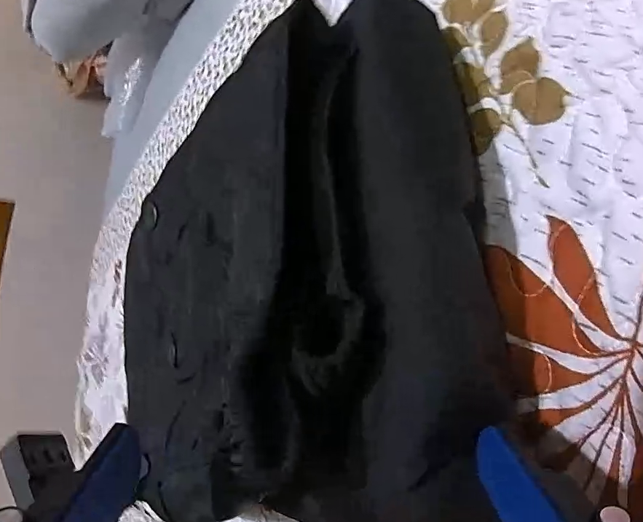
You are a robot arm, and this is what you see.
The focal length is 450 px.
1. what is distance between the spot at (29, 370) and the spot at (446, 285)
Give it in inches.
67.0 in
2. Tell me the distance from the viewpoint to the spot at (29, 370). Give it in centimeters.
136.0 cm
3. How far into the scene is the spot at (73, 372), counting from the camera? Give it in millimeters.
1457 mm
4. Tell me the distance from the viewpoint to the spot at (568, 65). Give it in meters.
0.132 m
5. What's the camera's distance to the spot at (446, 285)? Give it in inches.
5.1 in
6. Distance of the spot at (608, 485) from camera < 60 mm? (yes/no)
no
